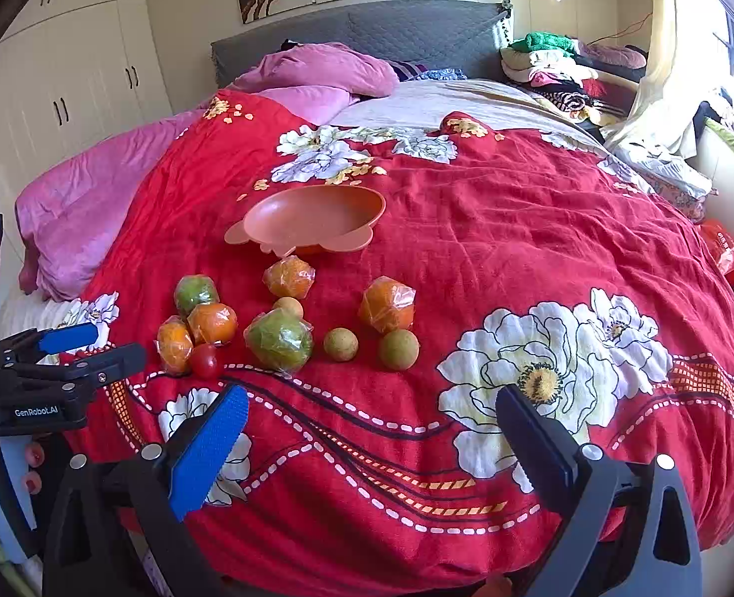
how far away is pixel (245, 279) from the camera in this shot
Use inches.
I'd say 11.0 in.
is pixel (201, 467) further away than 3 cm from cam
yes
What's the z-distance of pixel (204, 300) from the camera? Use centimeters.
24.5 cm, roughly.
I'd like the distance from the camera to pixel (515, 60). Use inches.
It's 47.5 in away.
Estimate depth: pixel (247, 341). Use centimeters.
20.5 cm from the camera.
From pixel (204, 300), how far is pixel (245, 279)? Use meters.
approx 0.049 m
